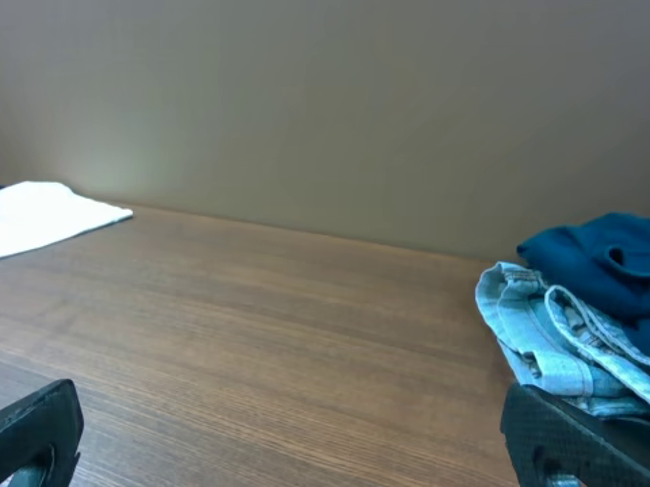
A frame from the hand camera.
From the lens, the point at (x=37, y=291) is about 0.483 m away.
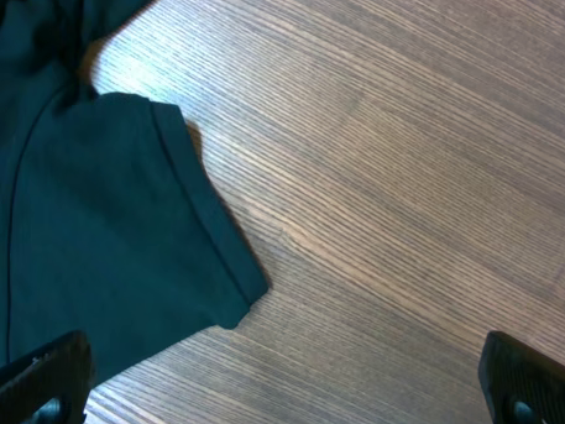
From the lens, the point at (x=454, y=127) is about 0.242 m away.
